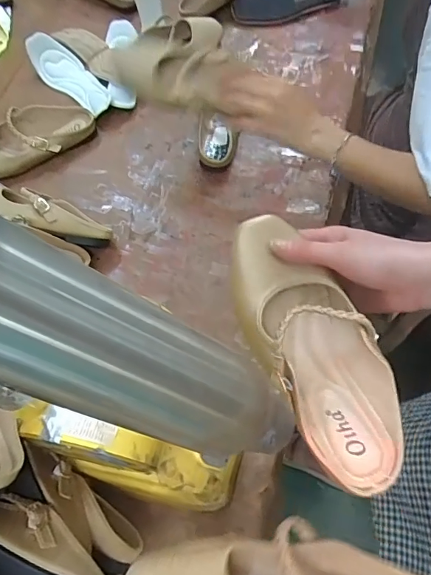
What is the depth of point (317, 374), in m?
0.321
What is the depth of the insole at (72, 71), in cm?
74.7
